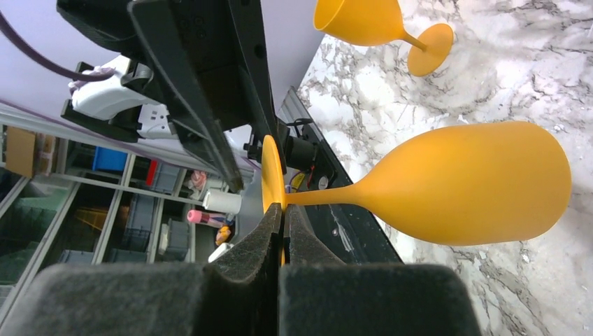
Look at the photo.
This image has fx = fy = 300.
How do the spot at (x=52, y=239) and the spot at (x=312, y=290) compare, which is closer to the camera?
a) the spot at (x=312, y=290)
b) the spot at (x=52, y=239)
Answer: a
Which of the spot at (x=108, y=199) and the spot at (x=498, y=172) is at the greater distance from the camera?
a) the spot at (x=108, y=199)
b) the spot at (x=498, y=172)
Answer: a
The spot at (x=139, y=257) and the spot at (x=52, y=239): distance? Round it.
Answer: 2 ft
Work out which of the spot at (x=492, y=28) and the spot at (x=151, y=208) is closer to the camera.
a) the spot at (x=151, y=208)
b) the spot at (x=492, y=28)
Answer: b
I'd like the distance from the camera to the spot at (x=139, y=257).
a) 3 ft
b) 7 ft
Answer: b
